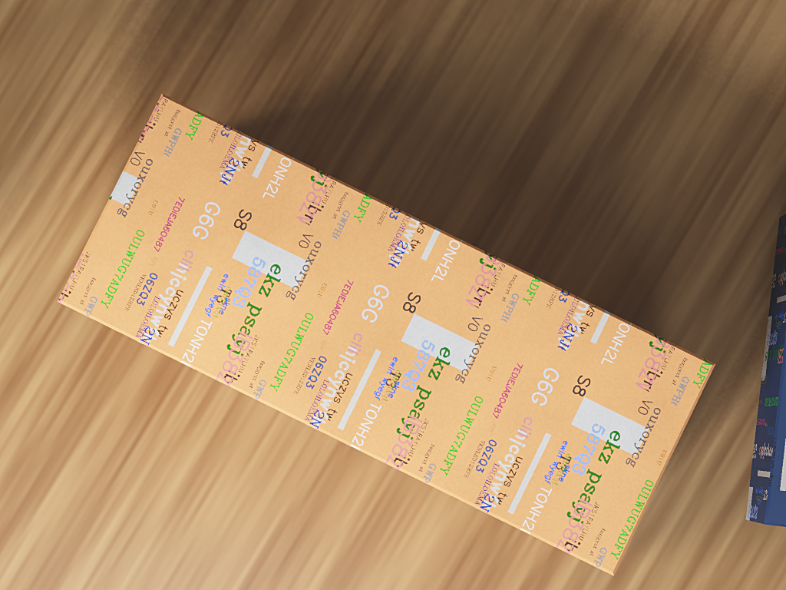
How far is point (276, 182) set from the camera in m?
0.578

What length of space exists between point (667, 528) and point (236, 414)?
0.482 ft

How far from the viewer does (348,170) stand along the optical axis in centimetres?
67.7

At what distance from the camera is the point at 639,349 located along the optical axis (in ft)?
1.887

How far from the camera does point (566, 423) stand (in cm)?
57.4

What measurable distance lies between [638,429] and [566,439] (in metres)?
0.021

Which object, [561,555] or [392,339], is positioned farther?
[561,555]

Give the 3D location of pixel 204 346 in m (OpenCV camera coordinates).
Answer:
(-0.053, 0.014, 0.575)

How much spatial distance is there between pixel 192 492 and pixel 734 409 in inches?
7.12

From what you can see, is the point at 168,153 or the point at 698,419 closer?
the point at 168,153

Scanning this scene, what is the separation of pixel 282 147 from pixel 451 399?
0.459 feet

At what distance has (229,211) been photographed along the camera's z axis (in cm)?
57.8

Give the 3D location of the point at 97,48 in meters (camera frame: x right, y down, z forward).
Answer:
(-0.098, -0.082, 0.679)

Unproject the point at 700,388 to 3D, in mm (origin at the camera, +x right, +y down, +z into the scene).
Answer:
(87, 26, 575)

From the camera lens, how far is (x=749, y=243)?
26.59 inches

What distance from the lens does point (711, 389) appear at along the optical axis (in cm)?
67.2

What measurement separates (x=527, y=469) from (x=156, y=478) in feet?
0.496

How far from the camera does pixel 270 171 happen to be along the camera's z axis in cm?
57.8

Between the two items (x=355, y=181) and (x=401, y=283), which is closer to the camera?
(x=401, y=283)

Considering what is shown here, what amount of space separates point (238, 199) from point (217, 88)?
4.32 inches

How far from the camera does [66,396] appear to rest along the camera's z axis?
0.672m
